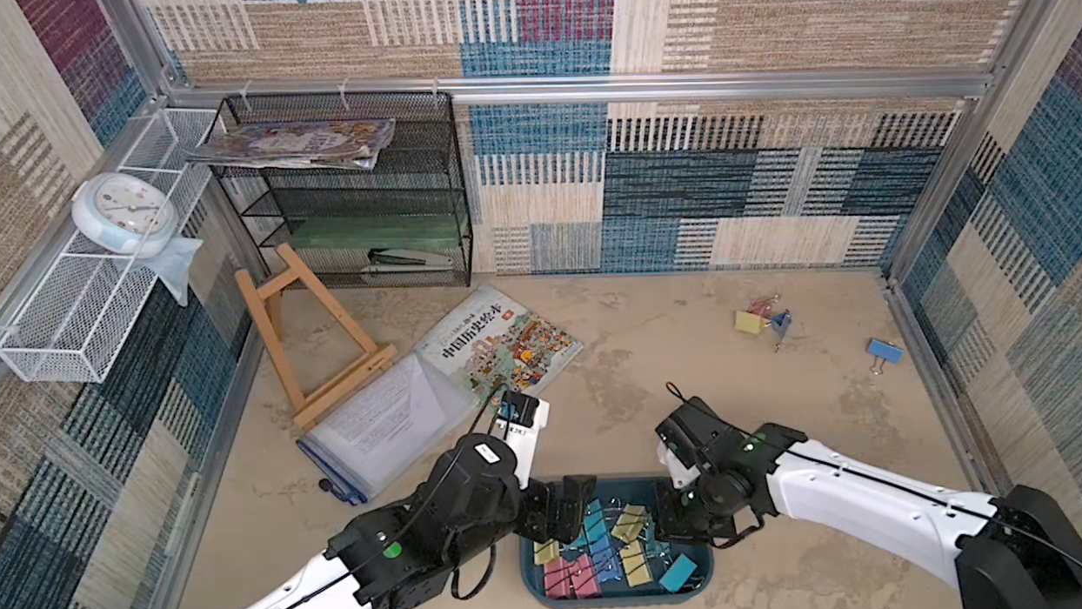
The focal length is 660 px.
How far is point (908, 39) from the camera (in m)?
0.93
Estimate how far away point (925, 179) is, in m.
1.11
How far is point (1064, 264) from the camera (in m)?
0.86
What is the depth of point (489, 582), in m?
0.66
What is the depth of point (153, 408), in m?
0.93
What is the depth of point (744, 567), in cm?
88.8
